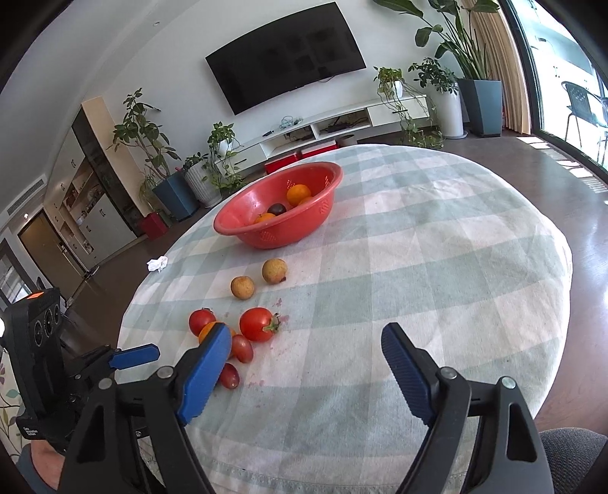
- What's the distance from my viewpoint to the spot at [440, 265]? (Unit: centimetres)
- Approx. 18.8 cm.
- Say the depth of the spot at [231, 208]. (Unit: centimetres)
- Approx. 35.8 cm.
- From where the camera is, is the spot at [341, 152] the more distant one compared to the spot at [317, 197]?
- Yep.
- Which one is closer up, the spot at [185, 214] or the spot at [187, 178]?
- The spot at [187, 178].
